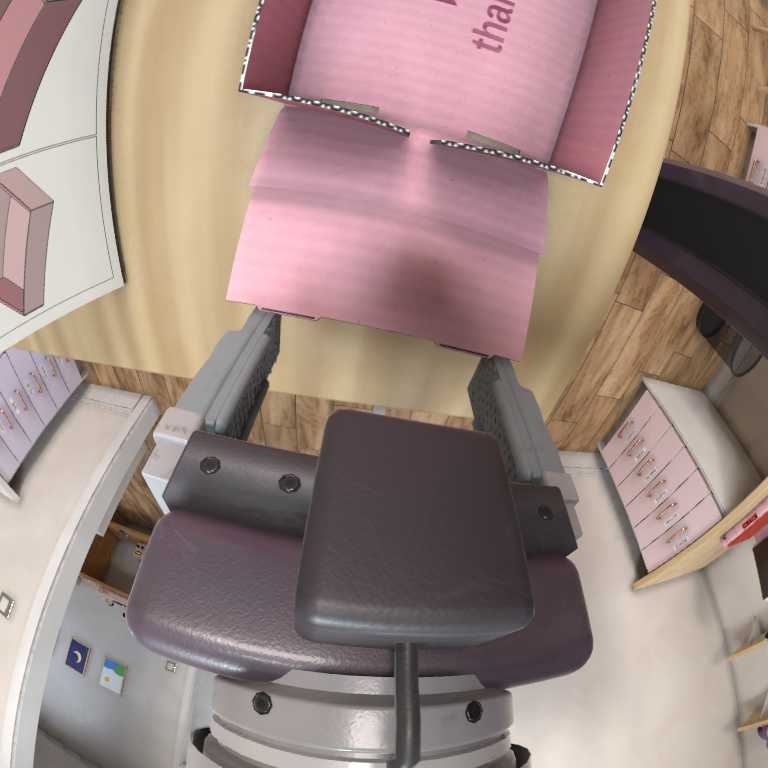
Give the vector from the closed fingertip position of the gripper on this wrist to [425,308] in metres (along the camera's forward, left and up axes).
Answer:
(-0.018, -0.018, 0.015)

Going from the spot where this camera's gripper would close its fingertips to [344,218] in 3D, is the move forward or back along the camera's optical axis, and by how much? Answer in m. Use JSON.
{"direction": "back", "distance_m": 0.023}

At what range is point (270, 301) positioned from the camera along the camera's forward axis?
0.132 m

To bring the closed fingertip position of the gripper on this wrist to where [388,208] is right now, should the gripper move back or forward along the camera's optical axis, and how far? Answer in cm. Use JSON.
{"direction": "back", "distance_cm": 2.0}

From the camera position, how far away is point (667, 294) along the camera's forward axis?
978 mm

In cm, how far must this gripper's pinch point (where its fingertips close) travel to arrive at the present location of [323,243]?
5.4

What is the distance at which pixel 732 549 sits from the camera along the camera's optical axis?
87.1 centimetres

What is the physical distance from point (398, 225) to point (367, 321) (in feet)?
0.149

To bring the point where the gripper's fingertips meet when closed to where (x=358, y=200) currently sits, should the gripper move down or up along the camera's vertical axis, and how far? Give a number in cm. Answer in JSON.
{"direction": "up", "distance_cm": 6.4}

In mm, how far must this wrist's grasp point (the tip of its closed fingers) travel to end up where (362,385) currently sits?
92

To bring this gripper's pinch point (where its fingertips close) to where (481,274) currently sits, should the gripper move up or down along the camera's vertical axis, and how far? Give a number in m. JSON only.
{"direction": "up", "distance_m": 0.032}

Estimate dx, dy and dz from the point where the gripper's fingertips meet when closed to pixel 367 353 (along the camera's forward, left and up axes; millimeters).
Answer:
(71, 10, 3)

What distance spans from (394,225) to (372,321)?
44mm

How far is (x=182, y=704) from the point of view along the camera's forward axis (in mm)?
1416

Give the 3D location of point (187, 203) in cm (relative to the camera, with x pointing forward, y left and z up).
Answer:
(16.0, 11.7, 10.8)

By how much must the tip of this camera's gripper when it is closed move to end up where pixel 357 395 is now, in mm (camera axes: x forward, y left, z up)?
(95, 19, -26)

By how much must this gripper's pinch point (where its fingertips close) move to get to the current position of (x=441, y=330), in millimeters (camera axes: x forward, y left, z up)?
(-17, -25, 5)

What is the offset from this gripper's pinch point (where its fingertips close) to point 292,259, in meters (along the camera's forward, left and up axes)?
(-0.025, 0.037, 0.035)

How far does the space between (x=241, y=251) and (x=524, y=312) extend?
0.129 m

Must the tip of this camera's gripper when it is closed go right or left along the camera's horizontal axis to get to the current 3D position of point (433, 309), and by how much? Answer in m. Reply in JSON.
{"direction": "right", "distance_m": 0.022}
